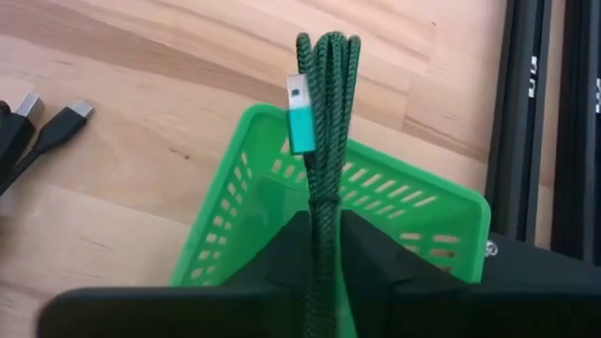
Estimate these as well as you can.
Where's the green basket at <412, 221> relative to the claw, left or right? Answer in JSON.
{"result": "right"}
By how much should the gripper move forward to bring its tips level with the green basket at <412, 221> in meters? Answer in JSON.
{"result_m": 0.041}
